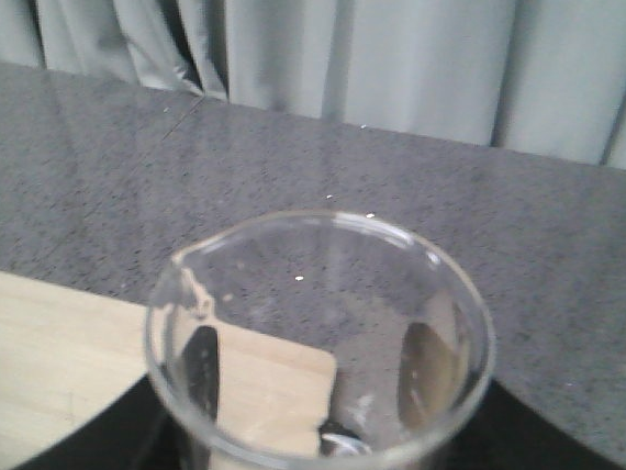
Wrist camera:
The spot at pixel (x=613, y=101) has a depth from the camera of 20.5 in.
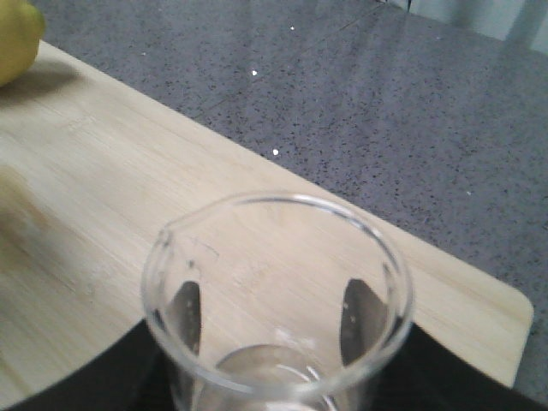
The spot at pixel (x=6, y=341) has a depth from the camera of 6.0 in.
